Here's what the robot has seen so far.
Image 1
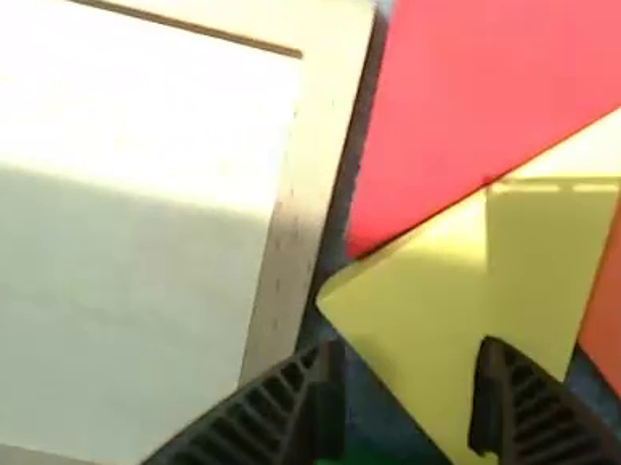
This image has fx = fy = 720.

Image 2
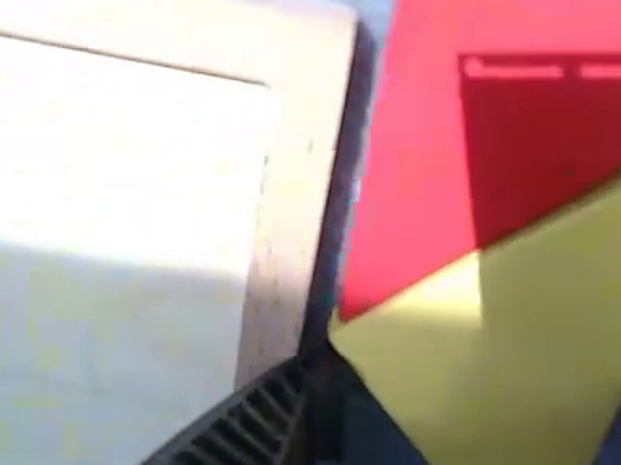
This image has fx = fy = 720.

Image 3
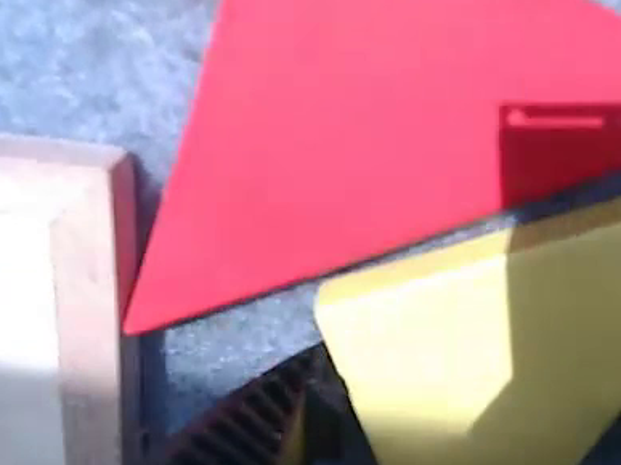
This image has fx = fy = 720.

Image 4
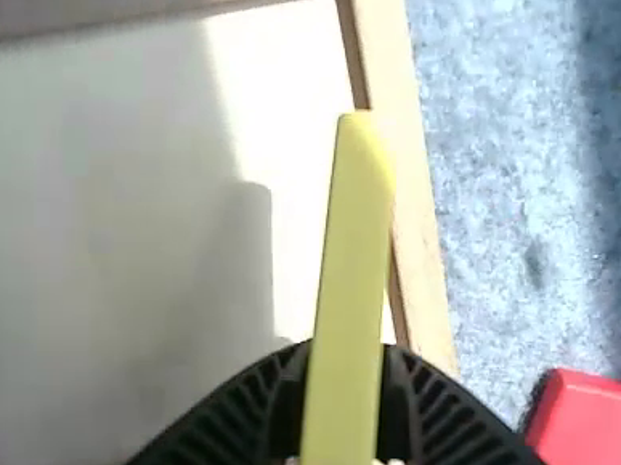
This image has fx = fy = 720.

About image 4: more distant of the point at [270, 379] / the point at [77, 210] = The point at [77, 210]
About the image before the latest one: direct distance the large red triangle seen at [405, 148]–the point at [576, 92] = 23mm
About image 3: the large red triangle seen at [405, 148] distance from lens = 93mm
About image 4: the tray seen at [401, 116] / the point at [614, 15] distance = 52mm
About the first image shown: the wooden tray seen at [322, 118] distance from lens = 122mm
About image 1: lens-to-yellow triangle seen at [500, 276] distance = 128mm
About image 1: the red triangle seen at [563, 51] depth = 112mm
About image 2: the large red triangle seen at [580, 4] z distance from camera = 87mm
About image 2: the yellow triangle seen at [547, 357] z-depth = 104mm
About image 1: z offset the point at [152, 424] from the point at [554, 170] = 39mm
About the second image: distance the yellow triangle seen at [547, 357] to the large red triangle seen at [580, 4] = 50mm
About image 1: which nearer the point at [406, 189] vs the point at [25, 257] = The point at [406, 189]
